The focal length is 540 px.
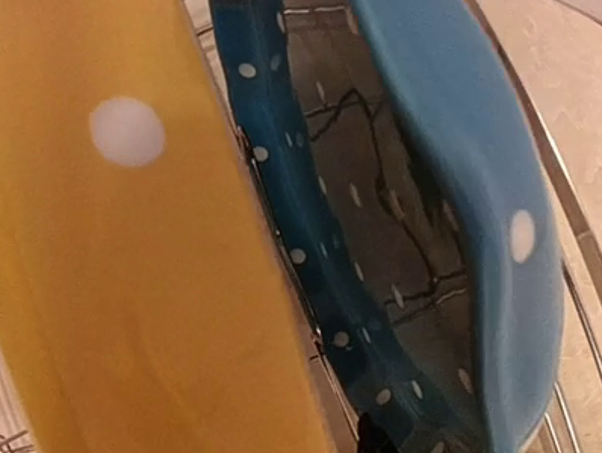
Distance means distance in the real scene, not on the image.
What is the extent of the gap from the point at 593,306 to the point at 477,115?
9.04 inches

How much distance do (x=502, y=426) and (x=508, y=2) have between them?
26.0cm

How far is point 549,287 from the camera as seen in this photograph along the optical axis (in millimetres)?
77

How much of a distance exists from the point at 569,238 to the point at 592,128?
0.204 ft

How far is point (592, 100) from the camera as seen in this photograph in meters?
0.260

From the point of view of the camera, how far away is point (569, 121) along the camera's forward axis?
0.260 m

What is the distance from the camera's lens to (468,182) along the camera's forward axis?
0.068 meters

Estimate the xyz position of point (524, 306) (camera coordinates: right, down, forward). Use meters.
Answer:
(0.033, 0.012, 0.074)

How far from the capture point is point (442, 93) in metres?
0.070

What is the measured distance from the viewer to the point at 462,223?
69mm

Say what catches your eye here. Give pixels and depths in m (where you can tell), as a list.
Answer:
- blue plate (451, 185): 0.068 m
- upright yellow plate (106, 274)

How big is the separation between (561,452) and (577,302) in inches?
3.20

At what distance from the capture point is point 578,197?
25.7 cm

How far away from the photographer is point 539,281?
0.075 metres

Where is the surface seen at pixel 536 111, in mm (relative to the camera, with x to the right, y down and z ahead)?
(125, -59, 260)
